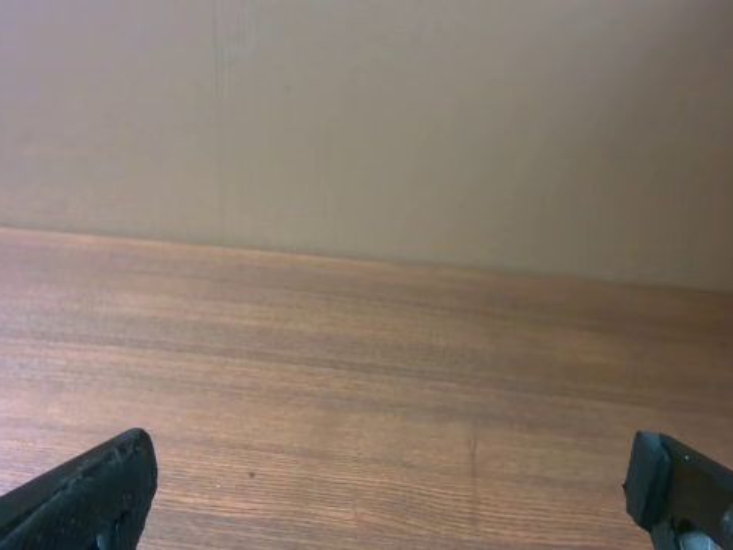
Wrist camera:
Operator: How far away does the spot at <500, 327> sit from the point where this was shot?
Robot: about 50.4 centimeters
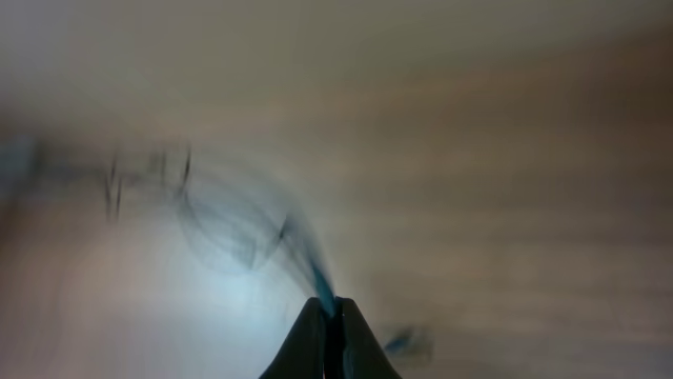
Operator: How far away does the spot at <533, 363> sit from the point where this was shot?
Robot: about 36.2 centimeters
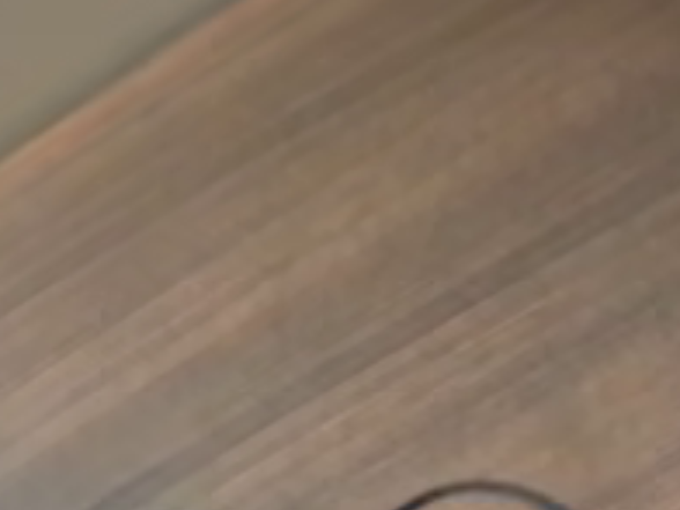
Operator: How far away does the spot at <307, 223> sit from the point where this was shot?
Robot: about 54.7 centimeters
